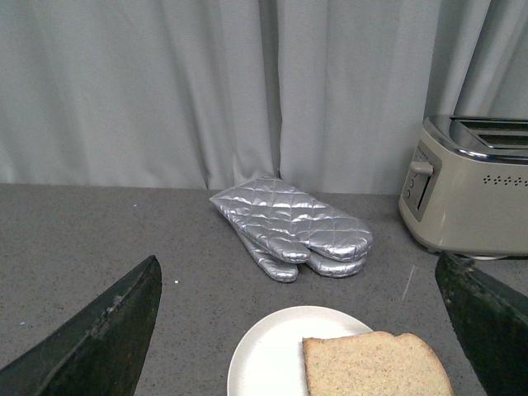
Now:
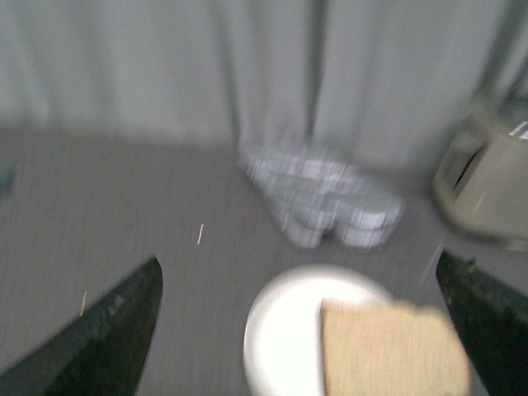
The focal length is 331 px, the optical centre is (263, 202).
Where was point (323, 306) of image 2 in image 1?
[305, 337]
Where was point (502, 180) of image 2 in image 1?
[456, 197]
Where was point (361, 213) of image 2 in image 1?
[333, 243]
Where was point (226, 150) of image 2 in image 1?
[198, 196]
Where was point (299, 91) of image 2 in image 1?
[262, 135]
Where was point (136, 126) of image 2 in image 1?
[107, 182]
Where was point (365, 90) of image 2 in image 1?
[323, 128]
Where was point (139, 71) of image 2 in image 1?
[106, 129]
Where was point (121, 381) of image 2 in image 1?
on the gripper
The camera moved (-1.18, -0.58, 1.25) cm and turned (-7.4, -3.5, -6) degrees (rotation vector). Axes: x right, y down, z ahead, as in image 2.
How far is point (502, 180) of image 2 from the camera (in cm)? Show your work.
Same point in image 1: (456, 197)
Lens distortion: small
With the camera's turn undone = (456, 197) rotated by (7.4, 3.5, 6) degrees = (487, 175)
Disparity in x = 487 - 502 = -15 px
Pixels from centre = 487 - 263 = 224 px
Depth = (focal length * move right - pixels from centre * move ahead) / disparity = (331 * (-1.18) - 224 * 1.25) / (-15) = (-390.58 - 280) / (-15) = -670.58 / (-15) = 44.7 cm
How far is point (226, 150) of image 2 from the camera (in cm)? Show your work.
Same point in image 1: (198, 196)
Lens distortion: small
With the camera's turn undone = (198, 196) rotated by (7.4, 3.5, 6) degrees = (221, 147)
Disparity in x = 221 - 226 = -5 px, too small to triangulate
Depth: about 65.4 cm
